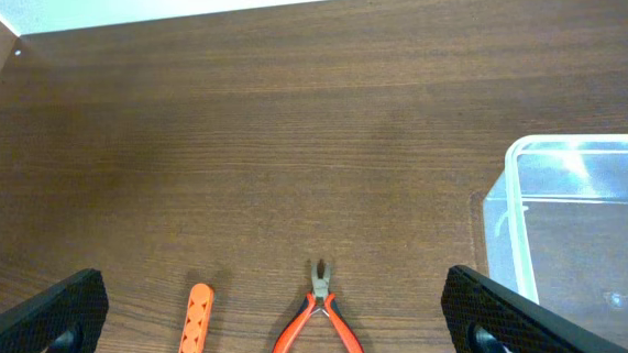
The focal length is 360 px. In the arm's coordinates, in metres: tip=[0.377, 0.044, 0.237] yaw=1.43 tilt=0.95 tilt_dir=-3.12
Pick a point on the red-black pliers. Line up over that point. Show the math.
Red-black pliers: at (318, 296)
Where the gripper would land: (335, 326)
Error right in the image ≈ -0.014 m
Error up in the image ≈ 0.024 m
Image right, in the arm's axes = (cos(yaw), sin(yaw)) = (cos(1.43), sin(1.43)) = (0.140, 0.990)
Image up, in the arm's axes = (-sin(yaw), cos(yaw)) = (-0.990, 0.140)
Move = error right × image right + error up × image up = -0.014 × (0.140, 0.990) + 0.024 × (-0.990, 0.140) = (-0.026, -0.011) m
New position = tip + move = (0.377, 0.044) + (-0.026, -0.011) = (0.351, 0.033) m
Distance to move = √((-0.026)² + (-0.011)²) = 0.028 m
Lined up already (within 0.02 m)? 0.028 ≥ 0.02, so no
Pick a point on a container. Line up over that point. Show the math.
Container: at (555, 202)
Where the gripper would land: (335, 326)
Error right in the image ≈ 0.202 m
Error up in the image ≈ 0.099 m
Image right, in the arm's axes = (cos(yaw), sin(yaw)) = (cos(1.43), sin(1.43)) = (0.140, 0.990)
Image up, in the arm's axes = (-sin(yaw), cos(yaw)) = (-0.990, 0.140)
Move = error right × image right + error up × image up = 0.202 × (0.140, 0.990) + 0.099 × (-0.990, 0.140) = (-0.070, 0.214) m
New position = tip + move = (0.377, 0.044) + (-0.070, 0.214) = (0.307, 0.258) m
Distance to move = √((-0.070)² + 0.214²) = 0.225 m
Lined up already (within 0.02 m)? 0.225 ≥ 0.02, so no
